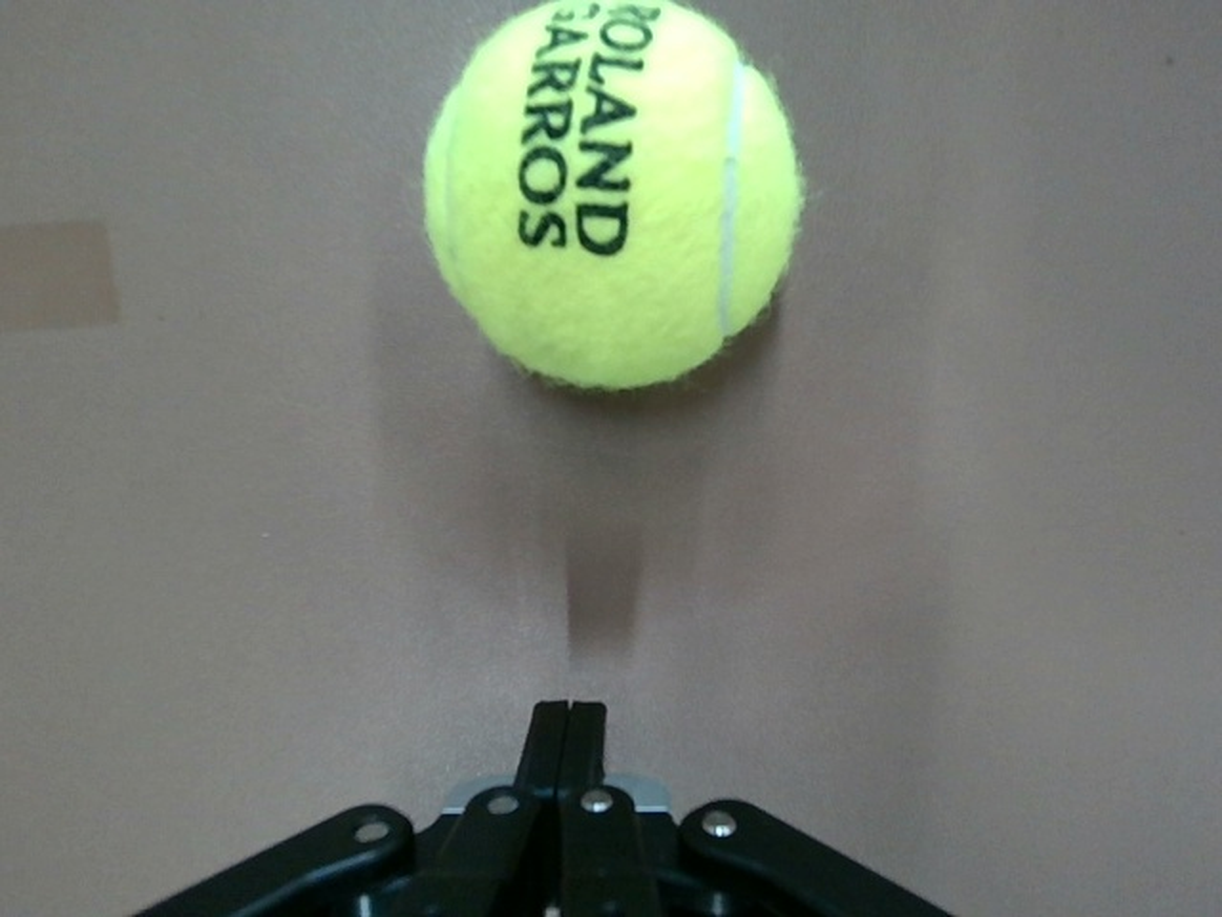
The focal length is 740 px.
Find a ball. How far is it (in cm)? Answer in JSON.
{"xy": [613, 172], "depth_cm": 10.3}
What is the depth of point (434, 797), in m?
0.17
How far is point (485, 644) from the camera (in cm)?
16.8
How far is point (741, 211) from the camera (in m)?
0.11
